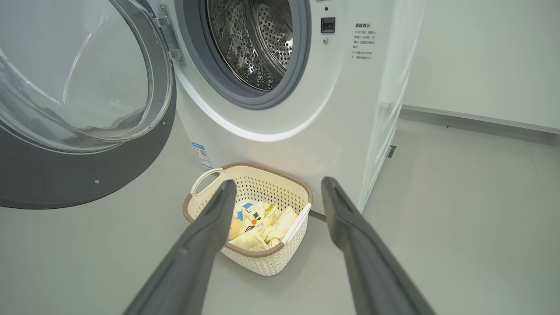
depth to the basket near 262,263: 41.8 cm
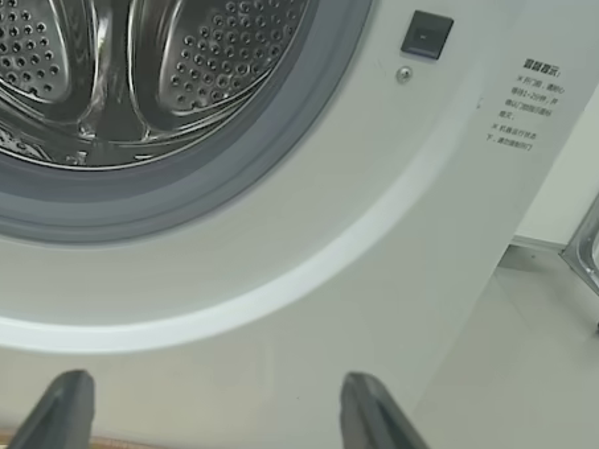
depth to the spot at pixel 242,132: 38.1 cm
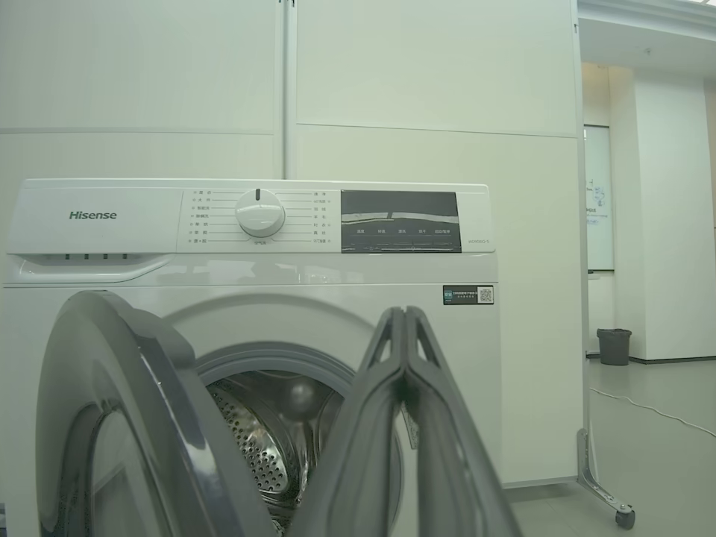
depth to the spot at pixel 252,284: 42.6 cm
